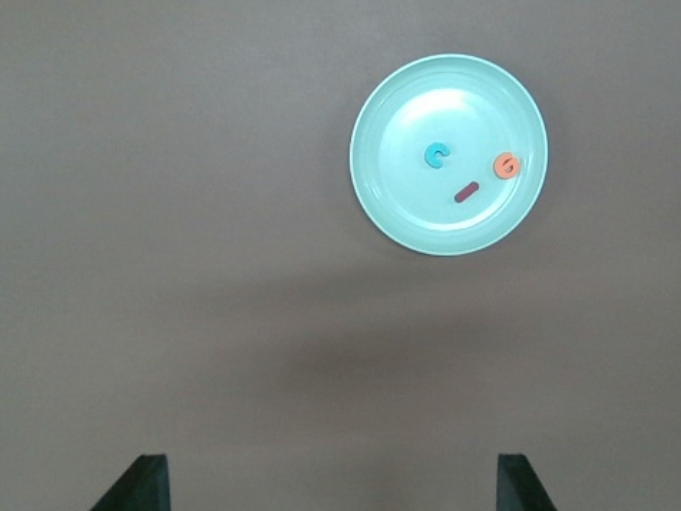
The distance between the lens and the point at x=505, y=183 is 0.568m.
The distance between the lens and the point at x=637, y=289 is 0.589m.
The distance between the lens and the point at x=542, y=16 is 0.543m.
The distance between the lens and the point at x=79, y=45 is 0.568m.
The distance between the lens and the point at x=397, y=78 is 0.541m.
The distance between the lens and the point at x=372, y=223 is 0.588m.
